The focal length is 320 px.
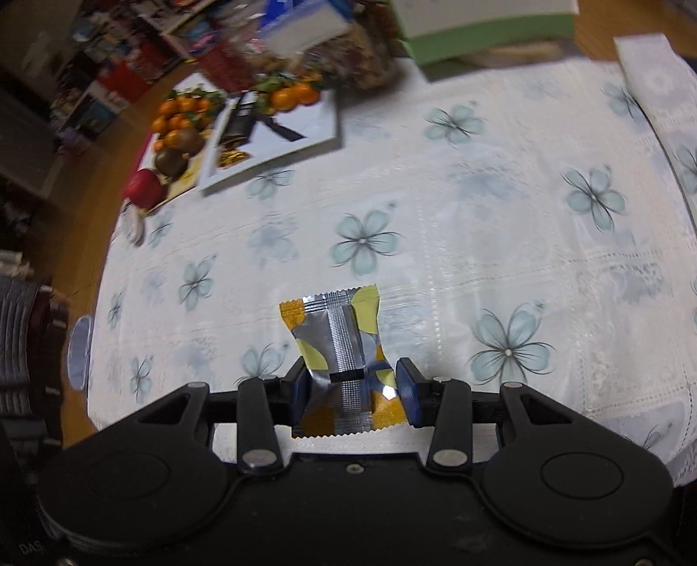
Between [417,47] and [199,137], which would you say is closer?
[417,47]

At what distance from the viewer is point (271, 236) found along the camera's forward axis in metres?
0.389

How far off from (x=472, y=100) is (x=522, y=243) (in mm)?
210

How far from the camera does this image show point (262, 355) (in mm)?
339

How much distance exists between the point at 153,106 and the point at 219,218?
2.203 meters

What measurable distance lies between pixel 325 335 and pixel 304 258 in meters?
0.228

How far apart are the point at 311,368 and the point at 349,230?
0.237 metres

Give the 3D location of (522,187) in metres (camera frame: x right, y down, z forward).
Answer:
(0.167, -0.100, 0.289)

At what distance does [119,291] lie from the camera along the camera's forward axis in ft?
1.657

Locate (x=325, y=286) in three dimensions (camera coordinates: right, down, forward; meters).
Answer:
(-0.034, -0.001, 0.338)

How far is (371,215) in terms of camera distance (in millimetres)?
345

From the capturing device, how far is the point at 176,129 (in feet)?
1.808

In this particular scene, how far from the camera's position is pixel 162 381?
1.270 feet

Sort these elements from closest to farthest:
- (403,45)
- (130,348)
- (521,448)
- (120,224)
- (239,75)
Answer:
1. (521,448)
2. (403,45)
3. (130,348)
4. (239,75)
5. (120,224)

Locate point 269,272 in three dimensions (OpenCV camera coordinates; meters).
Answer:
(-0.102, -0.017, 0.371)

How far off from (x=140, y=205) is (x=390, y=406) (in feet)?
1.972

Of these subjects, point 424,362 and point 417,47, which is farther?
point 417,47

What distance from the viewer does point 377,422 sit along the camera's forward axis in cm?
12.7

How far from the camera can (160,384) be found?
386mm

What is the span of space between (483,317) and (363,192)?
0.192 metres

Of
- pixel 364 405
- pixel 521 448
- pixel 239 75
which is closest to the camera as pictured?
pixel 521 448

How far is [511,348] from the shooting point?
251mm

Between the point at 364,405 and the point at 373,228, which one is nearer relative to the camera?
the point at 364,405
